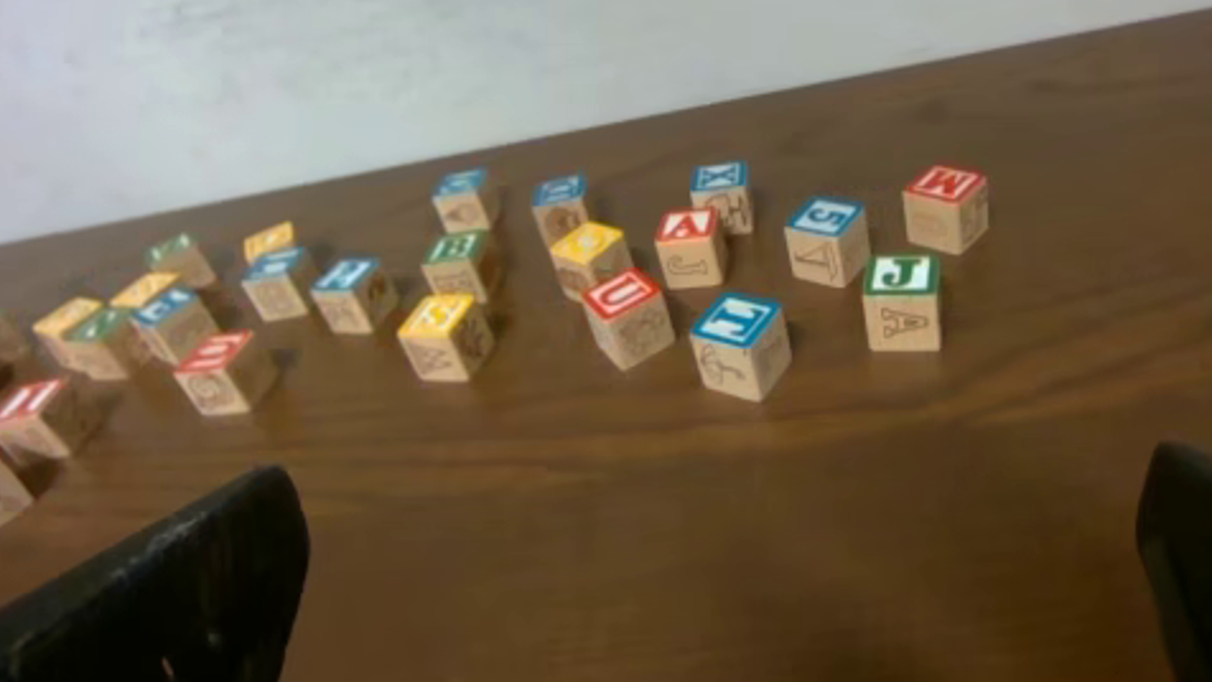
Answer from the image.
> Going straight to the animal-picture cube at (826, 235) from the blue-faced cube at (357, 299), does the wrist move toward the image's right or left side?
right
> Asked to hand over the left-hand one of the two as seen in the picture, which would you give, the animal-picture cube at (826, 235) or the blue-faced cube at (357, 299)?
the blue-faced cube
